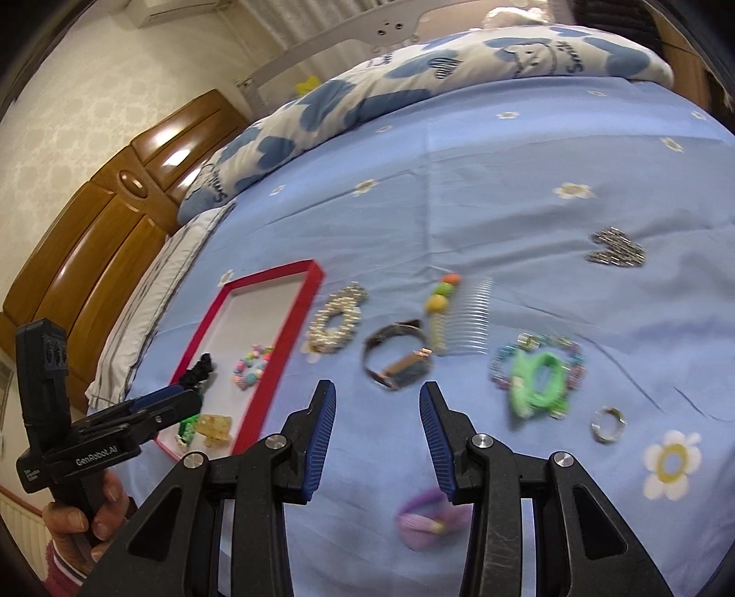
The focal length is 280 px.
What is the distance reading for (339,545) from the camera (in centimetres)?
15.2

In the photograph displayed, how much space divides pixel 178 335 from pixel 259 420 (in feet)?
1.25

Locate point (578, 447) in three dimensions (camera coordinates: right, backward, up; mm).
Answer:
(129, -130, -83)

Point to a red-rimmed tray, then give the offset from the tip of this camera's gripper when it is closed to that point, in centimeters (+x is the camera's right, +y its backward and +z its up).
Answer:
[294,316], offset (-8.9, -17.7, 3.5)

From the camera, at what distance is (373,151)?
0.55m

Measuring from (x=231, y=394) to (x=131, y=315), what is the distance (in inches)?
24.64

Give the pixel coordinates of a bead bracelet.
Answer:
[577, 373]

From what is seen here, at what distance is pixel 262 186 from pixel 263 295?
591mm

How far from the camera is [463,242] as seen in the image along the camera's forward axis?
0.923 feet

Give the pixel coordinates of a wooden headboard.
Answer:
[92,230]

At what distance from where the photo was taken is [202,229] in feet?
2.47

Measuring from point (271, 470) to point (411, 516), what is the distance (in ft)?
0.38

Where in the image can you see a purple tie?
(429, 517)

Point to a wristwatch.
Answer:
(397, 360)

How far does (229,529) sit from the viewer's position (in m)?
0.18

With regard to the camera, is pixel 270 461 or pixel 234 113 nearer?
pixel 270 461

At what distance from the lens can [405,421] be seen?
0.20 metres

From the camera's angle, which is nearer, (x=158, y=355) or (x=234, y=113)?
(x=158, y=355)

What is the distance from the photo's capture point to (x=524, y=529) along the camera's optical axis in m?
0.11

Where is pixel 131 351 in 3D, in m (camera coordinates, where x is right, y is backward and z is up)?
(-0.614, -0.518, -0.091)

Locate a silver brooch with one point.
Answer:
[616, 247]

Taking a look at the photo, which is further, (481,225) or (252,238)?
(252,238)

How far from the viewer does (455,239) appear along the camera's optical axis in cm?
28.9
